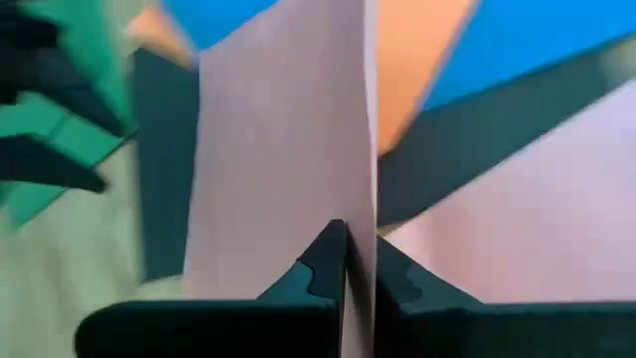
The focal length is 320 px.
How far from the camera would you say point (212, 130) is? 25.8 cm
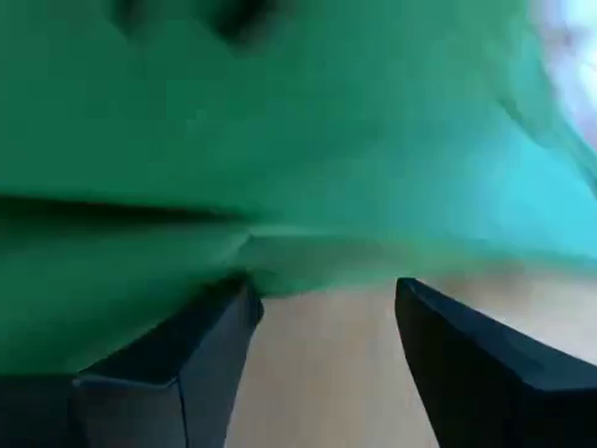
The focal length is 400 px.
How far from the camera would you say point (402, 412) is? 11.1 cm
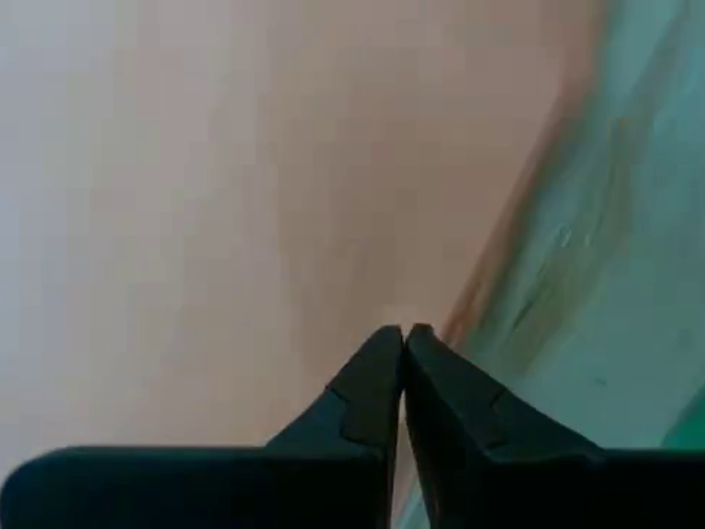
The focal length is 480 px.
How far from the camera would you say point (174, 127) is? 13.9 cm
